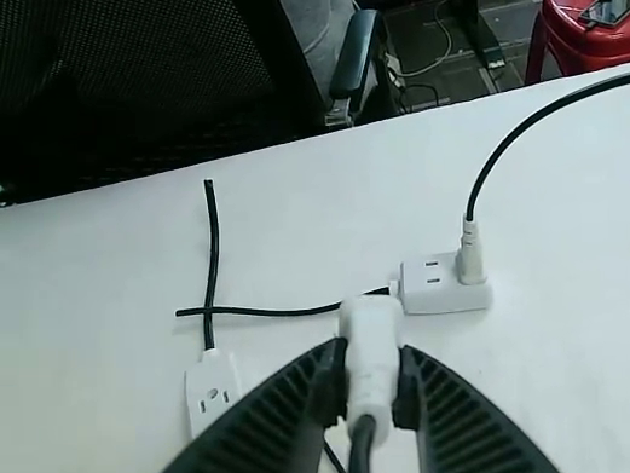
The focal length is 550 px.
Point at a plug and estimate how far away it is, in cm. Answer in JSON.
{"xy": [366, 321], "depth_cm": 13.8}
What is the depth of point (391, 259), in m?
0.33
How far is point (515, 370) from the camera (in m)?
0.27
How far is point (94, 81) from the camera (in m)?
0.49
